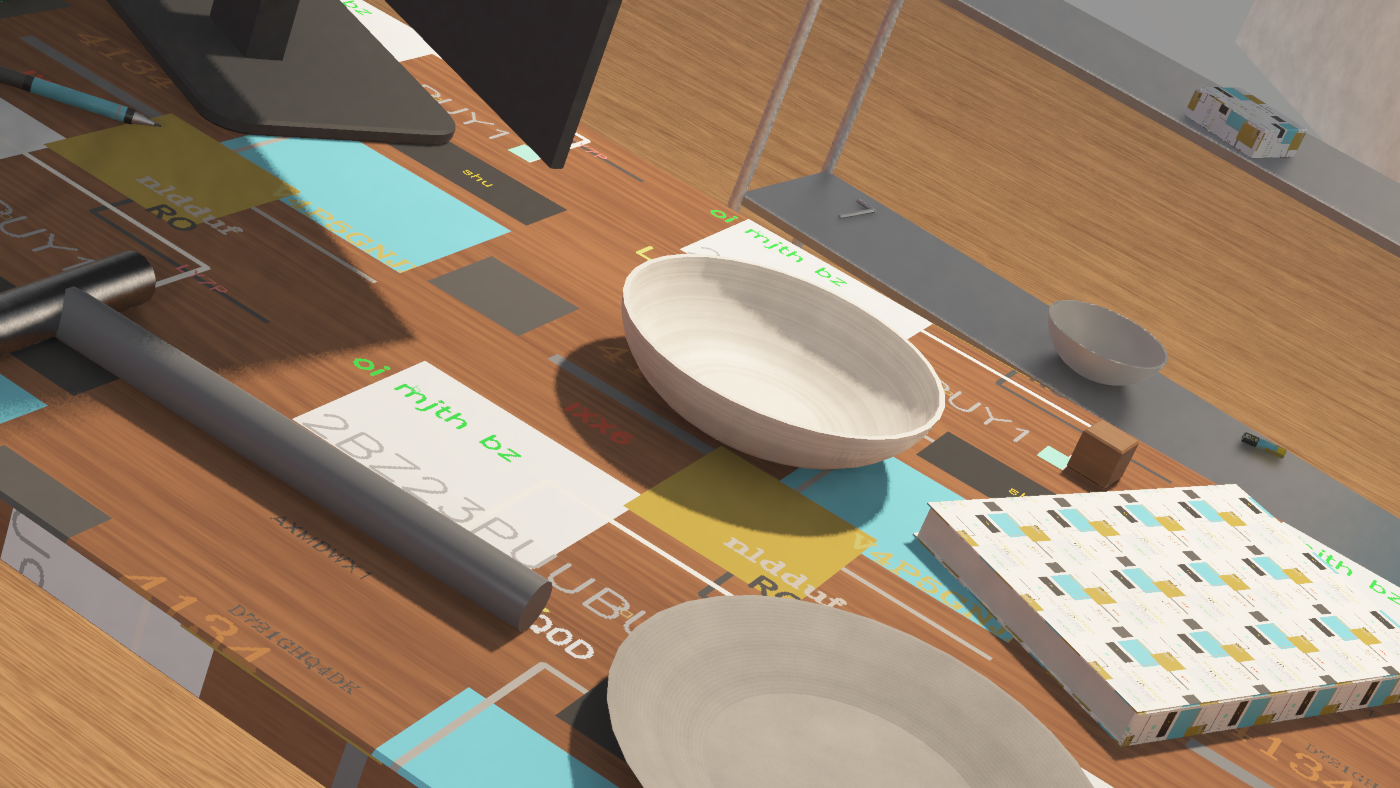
- the block at (1102, 454) z distance from camera: 132.1 cm
- the book at (1170, 607) camera range: 118.6 cm
- depth at the point at (1237, 595): 122.4 cm
- depth of the hammer at (259, 429): 103.1 cm
- the bowl at (777, 362) depth: 130.1 cm
- depth at the point at (930, 312): 233.4 cm
- the point at (1052, 619) depth value: 113.3 cm
- farther one between the point at (759, 755) and the point at (185, 41): the point at (185, 41)
